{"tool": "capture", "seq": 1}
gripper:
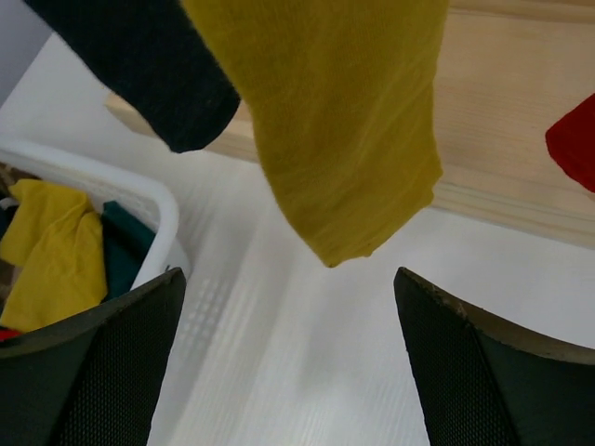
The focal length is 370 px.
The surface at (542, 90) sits 327 millimeters from the camera.
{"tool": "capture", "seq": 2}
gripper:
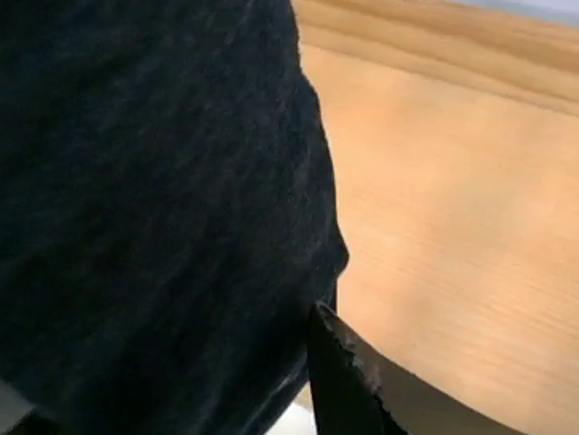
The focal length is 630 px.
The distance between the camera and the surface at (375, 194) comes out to 356 millimeters.
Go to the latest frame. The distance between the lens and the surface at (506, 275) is 320 millimeters.
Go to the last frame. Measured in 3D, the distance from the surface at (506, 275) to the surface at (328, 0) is 198 millimeters.
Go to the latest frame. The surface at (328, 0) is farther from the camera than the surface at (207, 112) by 302 millimeters.
